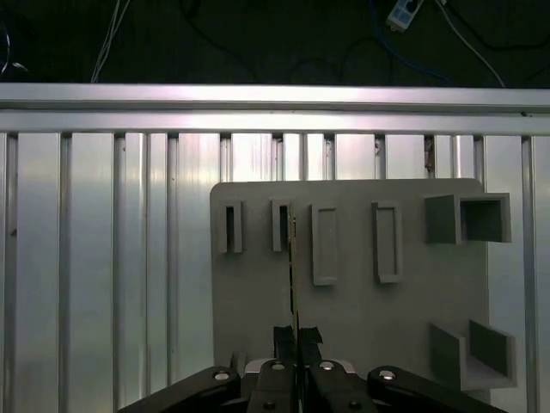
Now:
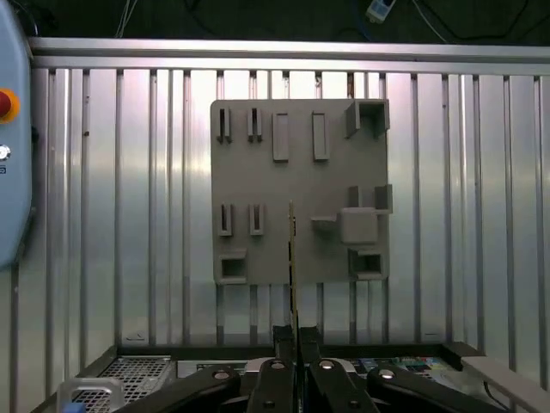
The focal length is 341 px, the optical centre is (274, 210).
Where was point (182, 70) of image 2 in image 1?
[165, 132]
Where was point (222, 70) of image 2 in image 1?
[228, 133]
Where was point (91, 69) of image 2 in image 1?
[20, 132]
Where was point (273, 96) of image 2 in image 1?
[310, 175]
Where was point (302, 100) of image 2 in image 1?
[357, 182]
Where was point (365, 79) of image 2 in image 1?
[452, 145]
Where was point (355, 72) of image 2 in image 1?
[436, 135]
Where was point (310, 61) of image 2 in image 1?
[367, 117]
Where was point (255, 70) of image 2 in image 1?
[281, 133]
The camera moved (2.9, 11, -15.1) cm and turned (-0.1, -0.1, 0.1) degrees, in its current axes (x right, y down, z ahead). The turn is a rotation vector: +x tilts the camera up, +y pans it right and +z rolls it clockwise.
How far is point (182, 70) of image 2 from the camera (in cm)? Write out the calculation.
In image 1: (165, 132)
Lens distortion: small
With the camera's turn undone = (165, 132) rotated by (0.1, 0.1, -0.1) degrees = (165, 132)
Shift in y = 132 - 70 = 62 px
Pixels from centre = 132 - 210 = -78 px
Depth = (focal length * move down - pixels from centre * move ahead) / shift = (341 * 11 - (-78) * (-15.1)) / 62 = (3751 - 1177.8) / 62 = 2573.2 / 62 = 41.5 cm
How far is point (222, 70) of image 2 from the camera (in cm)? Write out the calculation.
In image 1: (228, 133)
Lens distortion: small
With the camera's turn undone = (228, 133) rotated by (0.1, 0.1, -0.1) degrees = (228, 132)
Shift in y = 132 - 70 = 62 px
Pixels from centre = 132 - 210 = -78 px
Depth = (focal length * move down - pixels from centre * move ahead) / shift = (341 * 11 - (-78) * (-15.1)) / 62 = (3751 - 1177.8) / 62 = 2573.2 / 62 = 41.5 cm
